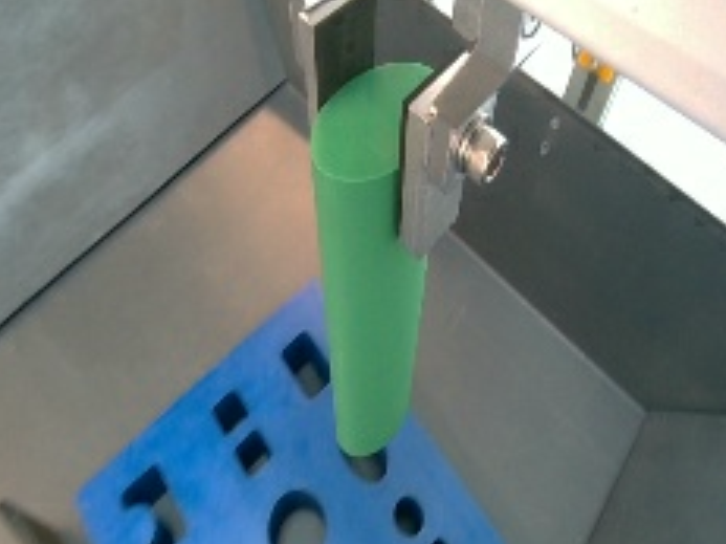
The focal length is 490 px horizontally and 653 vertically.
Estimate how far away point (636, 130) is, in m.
0.54
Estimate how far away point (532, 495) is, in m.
0.42
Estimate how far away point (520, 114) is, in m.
0.43
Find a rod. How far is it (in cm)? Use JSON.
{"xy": [366, 284], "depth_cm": 15.7}
